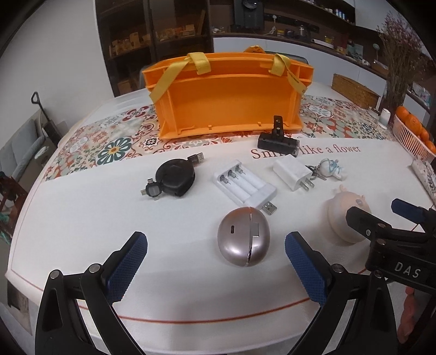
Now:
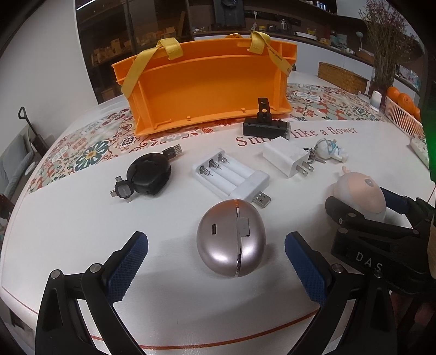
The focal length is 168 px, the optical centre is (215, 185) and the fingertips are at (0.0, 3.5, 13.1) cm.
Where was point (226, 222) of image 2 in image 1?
[241, 224]
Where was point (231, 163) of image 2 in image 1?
[246, 175]
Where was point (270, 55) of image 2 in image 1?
[288, 77]
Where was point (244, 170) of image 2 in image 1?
[256, 182]
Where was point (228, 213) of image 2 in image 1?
[243, 217]
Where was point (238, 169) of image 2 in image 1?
[252, 180]
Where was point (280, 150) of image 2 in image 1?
[288, 167]
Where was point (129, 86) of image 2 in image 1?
[159, 93]
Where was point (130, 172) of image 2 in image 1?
[159, 175]
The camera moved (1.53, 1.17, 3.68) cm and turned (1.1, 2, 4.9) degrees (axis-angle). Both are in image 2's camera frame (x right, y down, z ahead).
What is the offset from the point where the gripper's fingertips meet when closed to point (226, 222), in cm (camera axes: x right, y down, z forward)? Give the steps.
In image 1: (241, 224)
Lens distortion: too large to triangulate
Estimated depth ≈ 12.0 cm
Right of the camera = (x - centre x) × depth / focal length = (226 - 215) × 12.0 / 168 = 0.8 cm
Down from the camera = (y - centre y) × depth / focal length = (222 - 185) × 12.0 / 168 = 2.6 cm
From the fingertips = (right, down, depth) - fingertips = (0.8, 2.6, 12.0) - (0.0, 3.5, 13.1) = (0.8, -0.9, -1.1) cm
Would the fingertips close on that exact spot? maybe
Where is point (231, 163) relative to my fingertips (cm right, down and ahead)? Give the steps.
In image 1: (246, 175)
Lens distortion: too large to triangulate
Estimated depth ≈ 19.3 cm
Right of the camera = (x - centre x) × depth / focal length = (231 - 215) × 19.3 / 168 = 1.8 cm
Down from the camera = (y - centre y) × depth / focal length = (163 - 185) × 19.3 / 168 = -2.5 cm
From the fingertips = (right, down, depth) - fingertips = (1.8, -2.5, 19.3) - (0.0, 3.5, 13.1) = (1.8, -6.0, 6.2) cm
Would the fingertips close on that exact spot? no
